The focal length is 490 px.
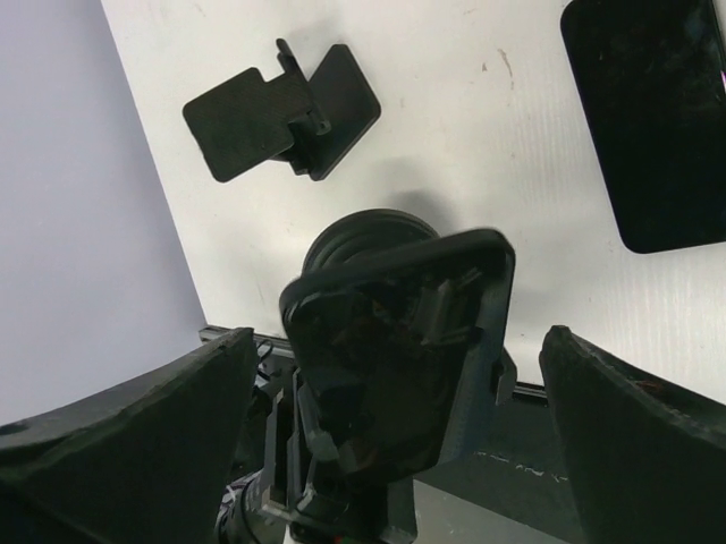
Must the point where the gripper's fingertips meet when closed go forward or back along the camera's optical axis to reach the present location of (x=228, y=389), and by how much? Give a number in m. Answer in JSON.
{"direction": "back", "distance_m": 0.030}

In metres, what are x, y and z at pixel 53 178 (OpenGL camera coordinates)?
(-0.437, 0.133, -0.732)

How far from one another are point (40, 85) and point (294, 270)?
1.556 feet

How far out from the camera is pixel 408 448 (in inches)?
7.12

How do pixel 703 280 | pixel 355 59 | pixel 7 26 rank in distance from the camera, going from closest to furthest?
pixel 703 280
pixel 355 59
pixel 7 26

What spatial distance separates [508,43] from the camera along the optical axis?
29.8 cm

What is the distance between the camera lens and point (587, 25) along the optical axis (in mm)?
256

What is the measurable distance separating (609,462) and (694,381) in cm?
22.6

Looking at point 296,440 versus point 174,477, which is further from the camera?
point 296,440

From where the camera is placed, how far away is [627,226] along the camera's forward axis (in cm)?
27.2

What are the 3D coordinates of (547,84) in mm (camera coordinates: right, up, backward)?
(112, 114, -288)

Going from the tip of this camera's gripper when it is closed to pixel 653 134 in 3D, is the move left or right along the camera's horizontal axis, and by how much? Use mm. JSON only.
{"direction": "right", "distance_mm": 143}

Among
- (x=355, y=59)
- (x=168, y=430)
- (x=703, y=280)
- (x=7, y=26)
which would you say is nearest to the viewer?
(x=168, y=430)

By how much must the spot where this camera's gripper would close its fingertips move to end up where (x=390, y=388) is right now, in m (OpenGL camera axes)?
(-0.003, -0.019, -0.012)

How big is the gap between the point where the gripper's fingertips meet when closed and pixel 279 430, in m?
0.158

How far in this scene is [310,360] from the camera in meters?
0.150

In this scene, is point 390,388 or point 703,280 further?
point 703,280

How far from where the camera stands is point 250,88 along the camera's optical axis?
1.239ft

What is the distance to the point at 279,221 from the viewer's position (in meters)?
0.562

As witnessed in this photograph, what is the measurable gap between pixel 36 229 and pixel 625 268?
29.73 inches

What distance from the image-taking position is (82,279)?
758 millimetres

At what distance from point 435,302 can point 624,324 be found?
0.213 metres

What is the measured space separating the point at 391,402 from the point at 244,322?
57.9 centimetres

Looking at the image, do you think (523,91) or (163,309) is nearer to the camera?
(523,91)

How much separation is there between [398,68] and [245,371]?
0.303 metres

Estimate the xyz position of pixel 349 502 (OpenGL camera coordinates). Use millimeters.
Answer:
(-6, -109, -231)

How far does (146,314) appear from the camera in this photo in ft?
2.673
